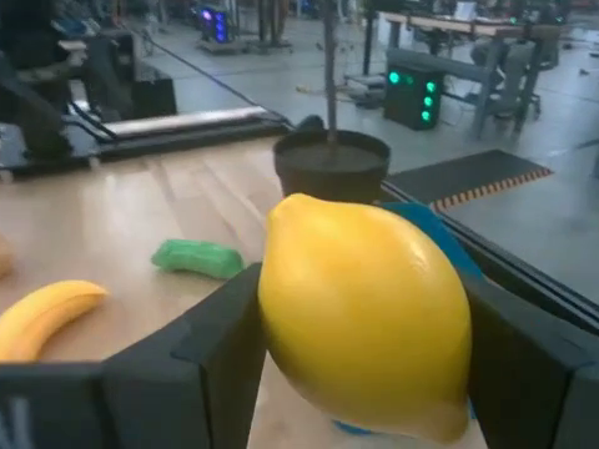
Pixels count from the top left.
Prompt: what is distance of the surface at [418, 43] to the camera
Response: about 3.94 m

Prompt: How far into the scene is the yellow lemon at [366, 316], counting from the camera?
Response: about 0.08 m

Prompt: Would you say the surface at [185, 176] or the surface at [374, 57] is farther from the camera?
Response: the surface at [374, 57]

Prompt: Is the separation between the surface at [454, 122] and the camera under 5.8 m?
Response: yep

